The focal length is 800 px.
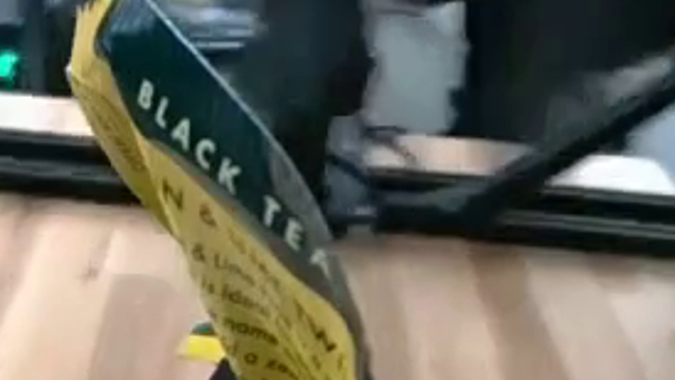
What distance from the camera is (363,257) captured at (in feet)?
1.950

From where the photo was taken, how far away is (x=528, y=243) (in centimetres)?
64.6

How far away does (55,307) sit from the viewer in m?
0.489

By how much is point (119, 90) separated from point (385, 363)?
438 millimetres

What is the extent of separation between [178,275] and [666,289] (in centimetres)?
36.1

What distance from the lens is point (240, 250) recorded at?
0.076 metres

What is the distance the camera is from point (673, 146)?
9.495ft

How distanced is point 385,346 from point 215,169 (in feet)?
1.465

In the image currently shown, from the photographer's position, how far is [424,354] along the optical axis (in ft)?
1.661

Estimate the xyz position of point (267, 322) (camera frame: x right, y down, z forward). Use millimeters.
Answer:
(-7, 13, 77)

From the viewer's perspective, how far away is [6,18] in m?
1.947

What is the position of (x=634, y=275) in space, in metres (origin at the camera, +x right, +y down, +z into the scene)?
(0.222, 0.066, 0.632)

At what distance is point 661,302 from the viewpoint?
603 mm

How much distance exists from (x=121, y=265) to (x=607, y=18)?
445 mm

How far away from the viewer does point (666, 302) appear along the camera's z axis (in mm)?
604

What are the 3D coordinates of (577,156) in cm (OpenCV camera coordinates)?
(17.4, -2.3, 61.8)
